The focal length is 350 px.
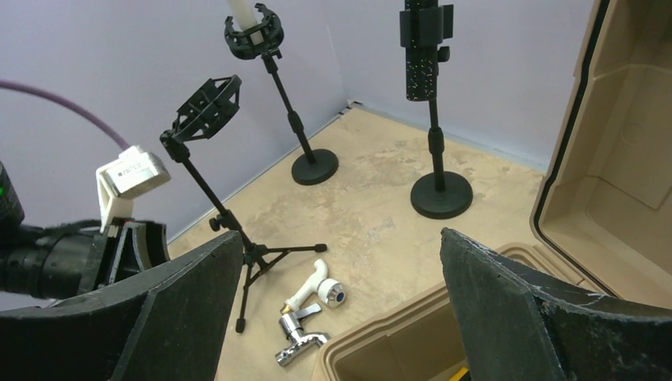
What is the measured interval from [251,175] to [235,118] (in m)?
0.15

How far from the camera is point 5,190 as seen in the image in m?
0.24

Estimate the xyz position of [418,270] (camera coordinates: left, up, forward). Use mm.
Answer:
(-120, -117, 539)

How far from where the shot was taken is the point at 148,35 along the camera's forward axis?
0.63m

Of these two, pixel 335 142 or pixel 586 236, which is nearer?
pixel 586 236

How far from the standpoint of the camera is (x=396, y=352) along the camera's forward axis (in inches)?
13.50

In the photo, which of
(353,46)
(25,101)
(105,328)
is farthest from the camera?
(353,46)

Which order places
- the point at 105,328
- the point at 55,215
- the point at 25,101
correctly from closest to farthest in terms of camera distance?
the point at 105,328 → the point at 25,101 → the point at 55,215

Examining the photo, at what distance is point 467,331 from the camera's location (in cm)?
11.8

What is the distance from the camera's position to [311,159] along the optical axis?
2.512 feet

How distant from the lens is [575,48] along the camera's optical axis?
477 millimetres

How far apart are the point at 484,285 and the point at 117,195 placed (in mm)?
297

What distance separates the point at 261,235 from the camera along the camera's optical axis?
2.245 ft

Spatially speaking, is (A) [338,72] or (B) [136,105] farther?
(A) [338,72]

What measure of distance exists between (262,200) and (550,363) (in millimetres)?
723

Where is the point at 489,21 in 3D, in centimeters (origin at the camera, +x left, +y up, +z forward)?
(-23.6, 27.9, 54.9)

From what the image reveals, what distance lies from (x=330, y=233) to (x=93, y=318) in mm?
579

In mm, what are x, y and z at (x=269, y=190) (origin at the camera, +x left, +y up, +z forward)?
(163, 10, 776)

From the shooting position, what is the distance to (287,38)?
804 mm

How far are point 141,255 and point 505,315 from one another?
0.916 ft

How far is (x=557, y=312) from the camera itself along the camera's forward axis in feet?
0.22

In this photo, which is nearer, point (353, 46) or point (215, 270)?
point (215, 270)

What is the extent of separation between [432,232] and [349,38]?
523mm
